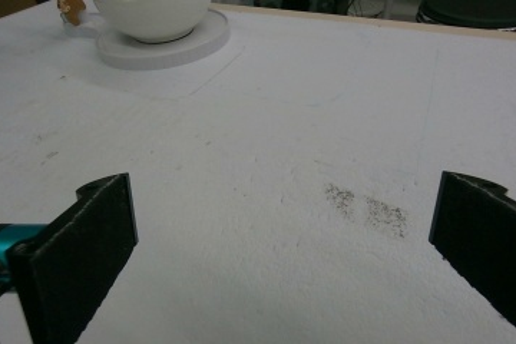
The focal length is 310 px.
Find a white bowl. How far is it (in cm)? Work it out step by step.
Location: (155, 20)
Edges: (106, 21), (199, 21)
Size in pixels = 199 - 106 = 93 px
Physical size ~ 10.1 cm
Distance from the camera = focal length * physical size / size in pixels = 310 * 10.1 / 93 = 33.7 cm
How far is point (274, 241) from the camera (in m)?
0.176
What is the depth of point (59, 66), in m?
0.369
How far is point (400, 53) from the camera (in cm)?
33.0
